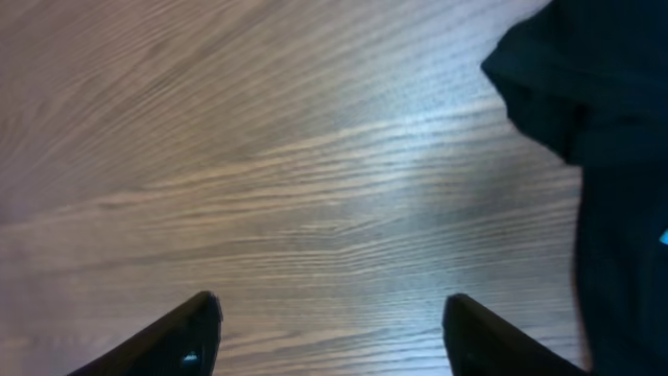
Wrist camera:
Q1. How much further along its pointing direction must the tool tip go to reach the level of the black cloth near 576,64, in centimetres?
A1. Approx. 12.1cm.

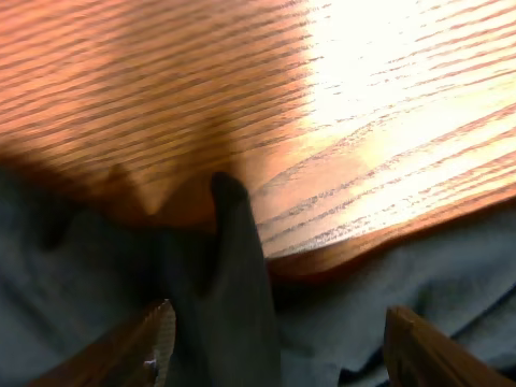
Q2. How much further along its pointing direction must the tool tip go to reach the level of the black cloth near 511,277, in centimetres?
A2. Approx. 5.9cm.

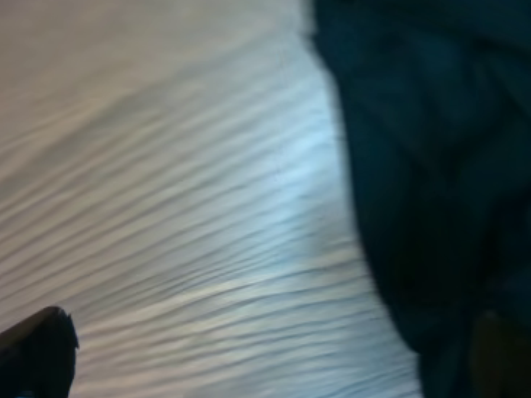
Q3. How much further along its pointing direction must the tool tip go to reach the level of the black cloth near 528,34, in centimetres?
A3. Approx. 12.9cm.

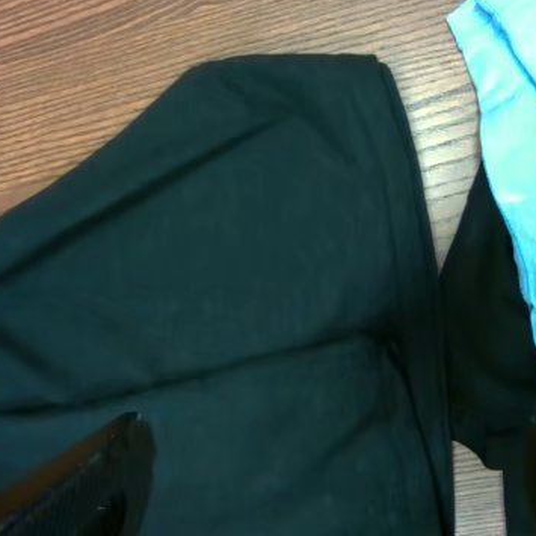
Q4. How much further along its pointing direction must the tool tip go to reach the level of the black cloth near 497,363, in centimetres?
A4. Approx. 14.4cm.

